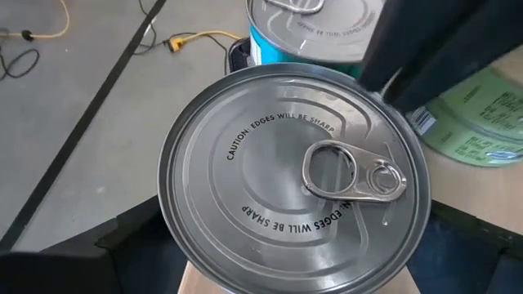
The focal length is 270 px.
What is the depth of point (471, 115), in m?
0.122
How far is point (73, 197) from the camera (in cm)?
123.1
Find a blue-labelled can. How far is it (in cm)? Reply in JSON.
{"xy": [315, 24], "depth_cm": 12.4}
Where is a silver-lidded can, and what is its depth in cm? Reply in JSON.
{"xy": [294, 196], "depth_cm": 8.0}
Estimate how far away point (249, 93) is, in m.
0.093
